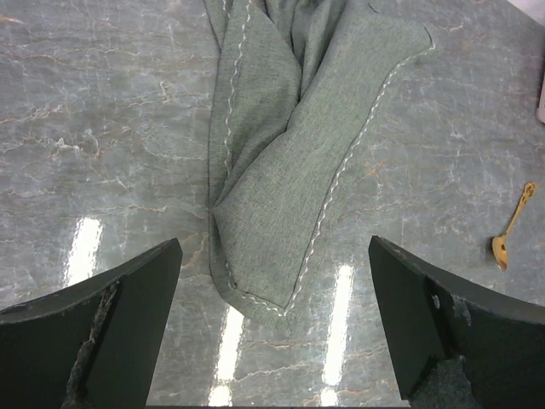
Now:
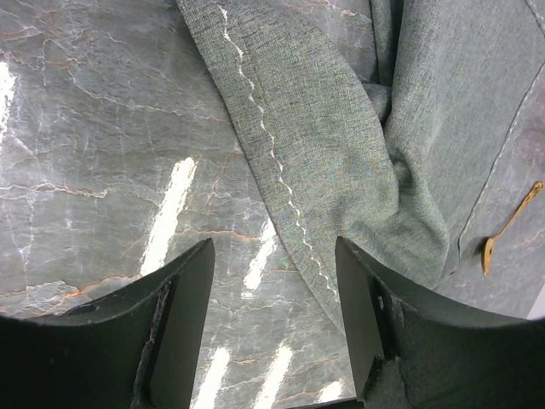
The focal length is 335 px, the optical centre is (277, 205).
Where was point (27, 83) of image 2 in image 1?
[124, 153]
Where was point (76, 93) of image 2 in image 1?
[147, 154]
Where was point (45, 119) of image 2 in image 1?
[132, 169]
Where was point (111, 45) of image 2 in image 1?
[162, 129]
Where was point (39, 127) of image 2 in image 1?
[129, 174]
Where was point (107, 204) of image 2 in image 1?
[166, 216]
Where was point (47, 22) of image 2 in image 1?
[133, 124]
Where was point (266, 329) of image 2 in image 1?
[292, 316]
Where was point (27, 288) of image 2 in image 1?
hidden
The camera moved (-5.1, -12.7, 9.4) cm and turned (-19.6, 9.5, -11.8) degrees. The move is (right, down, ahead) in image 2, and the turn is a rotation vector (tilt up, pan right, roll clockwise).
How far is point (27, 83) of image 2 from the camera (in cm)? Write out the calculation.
Same point in image 1: (124, 153)
Lens distortion: small
Corrected for the turn = (124, 153) rotated by (19.6, -9.5, 11.8) degrees = (52, -36)
Disparity in y = -36 - 83 = -119 px
Pixels from centre = -36 - 205 = -241 px
Depth = (focal length × move down - pixels from centre × move ahead) / disparity = (335 × (-12.7) - (-241) × 9.4) / (-119) = (-4254.5 - (-2265.4)) / (-119) = -1989.1 / (-119) = 16.7 cm
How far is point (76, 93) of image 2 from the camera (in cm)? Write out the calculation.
Same point in image 1: (147, 154)
Lens distortion: small
Corrected for the turn = (147, 154) rotated by (19.6, -9.5, 11.8) degrees = (83, -26)
Disparity in y = -26 - 93 = -119 px
Pixels from centre = -26 - 205 = -231 px
Depth = (focal length × move down - pixels from centre × move ahead) / disparity = (335 × (-12.7) - (-231) × 9.4) / (-119) = (-4254.5 - (-2171.4)) / (-119) = -2083.1 / (-119) = 17.5 cm
